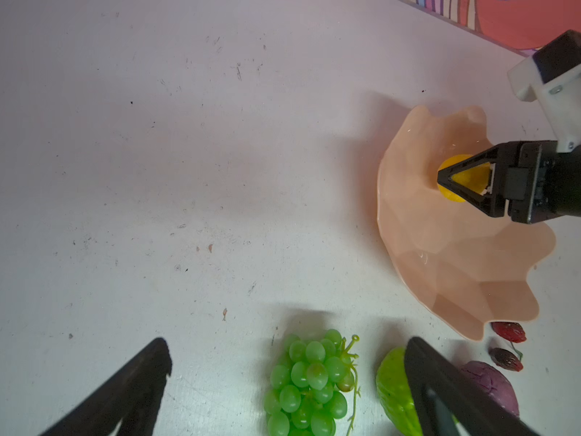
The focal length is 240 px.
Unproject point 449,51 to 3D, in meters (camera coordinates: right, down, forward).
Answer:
(0.267, -0.262, 0.413)

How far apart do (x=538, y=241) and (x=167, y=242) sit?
0.440 metres

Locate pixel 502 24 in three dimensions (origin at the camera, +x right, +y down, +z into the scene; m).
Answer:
(0.398, -0.341, 0.462)

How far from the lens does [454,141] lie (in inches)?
12.71

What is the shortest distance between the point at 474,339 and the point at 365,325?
103mm

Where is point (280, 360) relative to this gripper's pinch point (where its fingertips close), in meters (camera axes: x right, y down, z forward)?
(-0.008, 0.087, 0.156)

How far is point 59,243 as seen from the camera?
0.699 ft

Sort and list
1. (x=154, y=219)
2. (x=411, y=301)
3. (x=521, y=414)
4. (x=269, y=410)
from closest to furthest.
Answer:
(x=269, y=410) < (x=154, y=219) < (x=411, y=301) < (x=521, y=414)

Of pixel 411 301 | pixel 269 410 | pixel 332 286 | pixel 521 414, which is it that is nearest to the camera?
pixel 269 410

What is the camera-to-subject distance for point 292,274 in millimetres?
272

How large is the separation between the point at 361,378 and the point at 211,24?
1.397 feet

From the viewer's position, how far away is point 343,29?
0.352m

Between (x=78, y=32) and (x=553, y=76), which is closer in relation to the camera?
(x=553, y=76)

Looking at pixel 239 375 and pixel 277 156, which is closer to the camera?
pixel 239 375

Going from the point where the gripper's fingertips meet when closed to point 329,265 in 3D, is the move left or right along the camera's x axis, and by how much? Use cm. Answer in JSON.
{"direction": "right", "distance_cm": 4.9}

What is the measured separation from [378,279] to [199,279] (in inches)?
8.21

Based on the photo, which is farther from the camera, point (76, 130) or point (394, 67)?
point (394, 67)

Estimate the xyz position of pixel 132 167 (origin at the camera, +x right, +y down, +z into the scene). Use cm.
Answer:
(-15.8, -4.7, 24.1)

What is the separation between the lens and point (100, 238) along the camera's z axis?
0.223 meters

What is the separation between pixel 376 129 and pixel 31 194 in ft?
1.264

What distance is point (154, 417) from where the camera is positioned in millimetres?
85

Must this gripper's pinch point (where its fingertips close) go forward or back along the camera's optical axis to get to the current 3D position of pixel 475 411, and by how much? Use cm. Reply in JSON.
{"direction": "back", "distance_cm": 3.2}

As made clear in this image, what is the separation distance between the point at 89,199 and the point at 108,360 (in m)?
0.136

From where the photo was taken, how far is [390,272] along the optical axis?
309 mm

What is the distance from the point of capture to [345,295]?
287 mm

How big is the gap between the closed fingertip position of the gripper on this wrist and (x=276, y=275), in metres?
0.172

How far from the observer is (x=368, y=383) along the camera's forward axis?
28.0cm
